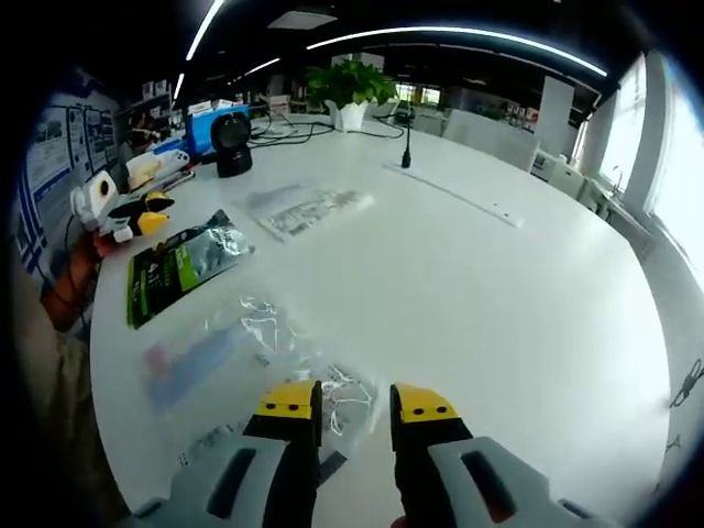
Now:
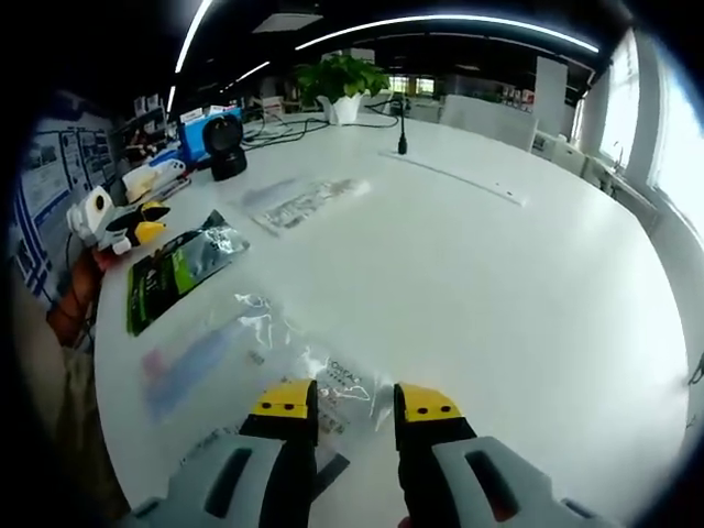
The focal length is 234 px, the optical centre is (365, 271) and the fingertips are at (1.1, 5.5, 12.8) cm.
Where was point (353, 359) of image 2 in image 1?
[354, 363]
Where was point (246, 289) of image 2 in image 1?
[251, 292]
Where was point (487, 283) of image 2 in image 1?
[481, 300]
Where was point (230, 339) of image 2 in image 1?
[235, 341]
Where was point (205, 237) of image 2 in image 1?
[209, 235]
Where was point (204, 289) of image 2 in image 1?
[208, 289]
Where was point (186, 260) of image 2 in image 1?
[190, 257]
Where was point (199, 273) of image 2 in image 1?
[204, 272]
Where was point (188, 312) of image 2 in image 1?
[192, 311]
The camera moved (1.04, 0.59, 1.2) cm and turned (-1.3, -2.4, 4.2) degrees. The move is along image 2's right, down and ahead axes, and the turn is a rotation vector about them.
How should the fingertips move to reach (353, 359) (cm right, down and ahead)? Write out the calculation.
Same point in image 1: (354, 363)
Lens distortion: small
Without the rotation = (354, 363) rotated by (1.3, 2.4, -4.2) degrees = (370, 357)
Shift in x = 370 - 353 = 17 px
Pixels from centre = 370 - 365 = 5 px
Depth = (focal length * move right - pixels from centre * move ahead) / shift = (234 * 1.04 - 5 * 1.2) / 17 = (243.36 - 6) / 17 = 237.36 / 17 = 14.0 cm
Right of the camera ~ -0.7 cm
Down from the camera ~ 5.5 cm
Offset = (right, down, depth) - fingertips = (-0.7, 5.5, 14.0) - (1.1, 5.5, 12.8) = (-1.8, 0.0, 1.2) cm
Between the fingers? maybe
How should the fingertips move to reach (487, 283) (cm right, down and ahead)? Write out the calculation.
Same point in image 1: (481, 300)
Lens distortion: small
Without the rotation = (481, 300) rotated by (1.3, 2.4, -4.2) degrees = (495, 286)
Shift in x = 495 - 487 = 8 px, too small to triangulate
Estimated depth ~ 18.1 cm
Right of the camera ~ 10.5 cm
Down from the camera ~ 1.0 cm
Offset = (right, down, depth) - fingertips = (10.5, 1.0, 18.1) - (1.1, 5.5, 12.8) = (9.4, -4.5, 5.3) cm
Between the fingers? no
